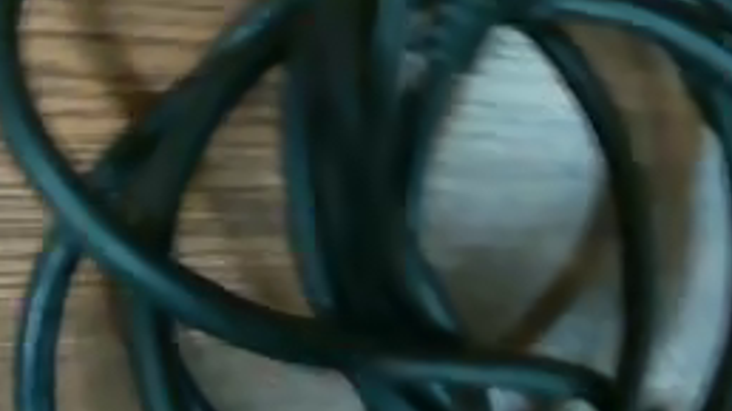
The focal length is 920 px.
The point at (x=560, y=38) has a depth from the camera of sixteen centimetres.
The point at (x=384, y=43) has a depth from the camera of twelve centimetres.
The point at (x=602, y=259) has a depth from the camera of eighteen centimetres.
